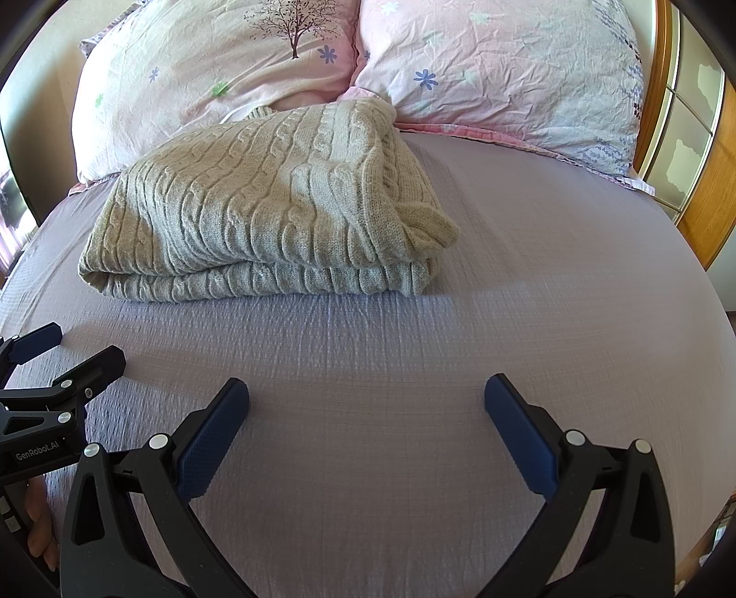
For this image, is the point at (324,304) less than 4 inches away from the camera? No.
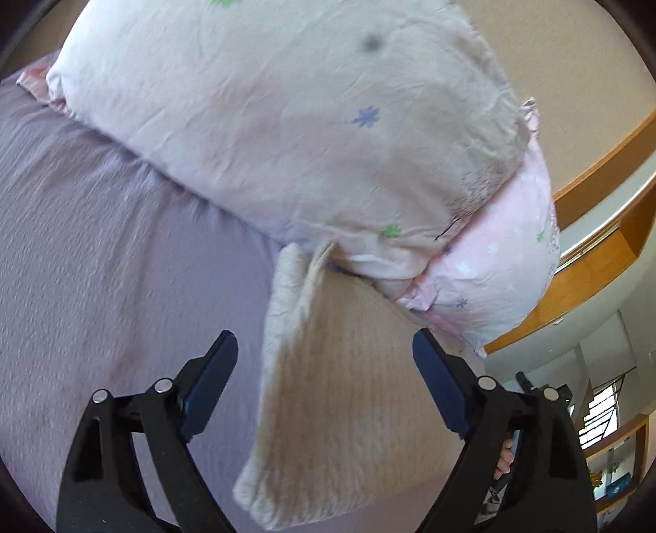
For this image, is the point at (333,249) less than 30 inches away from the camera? Yes.
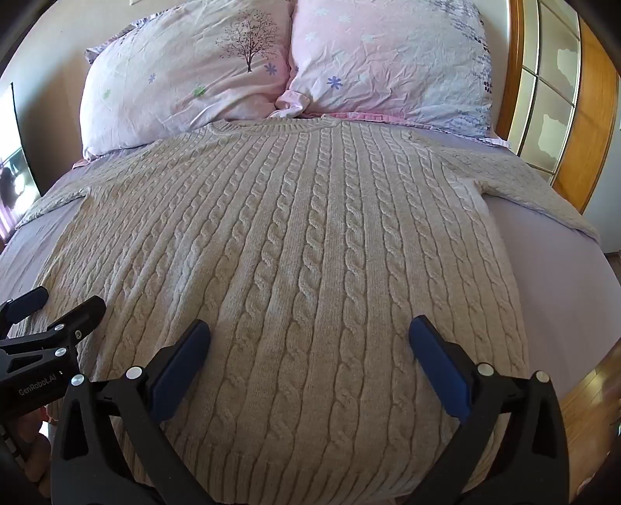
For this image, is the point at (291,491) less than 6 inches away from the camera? Yes.
